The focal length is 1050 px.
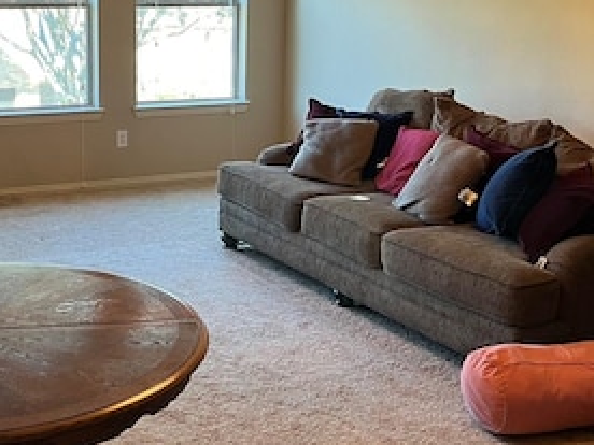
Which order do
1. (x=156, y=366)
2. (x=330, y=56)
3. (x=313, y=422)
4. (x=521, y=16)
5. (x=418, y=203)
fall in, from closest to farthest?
1. (x=156, y=366)
2. (x=313, y=422)
3. (x=418, y=203)
4. (x=521, y=16)
5. (x=330, y=56)

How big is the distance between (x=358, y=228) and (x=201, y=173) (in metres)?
3.27

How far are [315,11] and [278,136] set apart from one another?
3.52 ft

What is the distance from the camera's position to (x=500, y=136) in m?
4.99

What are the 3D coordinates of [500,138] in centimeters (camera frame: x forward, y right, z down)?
(498, 94, -40)

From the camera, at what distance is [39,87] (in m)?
7.09

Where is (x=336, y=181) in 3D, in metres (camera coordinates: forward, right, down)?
(5.39, 0.20, -0.21)

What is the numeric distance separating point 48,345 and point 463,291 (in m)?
2.11

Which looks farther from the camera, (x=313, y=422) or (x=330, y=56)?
(x=330, y=56)

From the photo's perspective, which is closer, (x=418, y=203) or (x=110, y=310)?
(x=110, y=310)

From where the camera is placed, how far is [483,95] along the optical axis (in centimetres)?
601

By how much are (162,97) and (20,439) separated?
579cm

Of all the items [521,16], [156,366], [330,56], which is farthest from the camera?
[330,56]

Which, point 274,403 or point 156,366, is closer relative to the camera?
point 156,366

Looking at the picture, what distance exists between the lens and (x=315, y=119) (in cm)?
574

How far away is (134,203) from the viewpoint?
687cm

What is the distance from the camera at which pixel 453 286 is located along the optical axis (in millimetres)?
4151

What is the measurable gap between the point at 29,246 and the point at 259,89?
2723 mm

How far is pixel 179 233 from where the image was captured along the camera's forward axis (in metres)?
6.14

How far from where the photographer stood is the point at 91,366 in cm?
226

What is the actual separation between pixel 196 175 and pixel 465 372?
14.3ft

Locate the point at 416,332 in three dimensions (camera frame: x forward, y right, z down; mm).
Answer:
(4537, 499, 461)

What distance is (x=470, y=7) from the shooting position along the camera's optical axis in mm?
6022
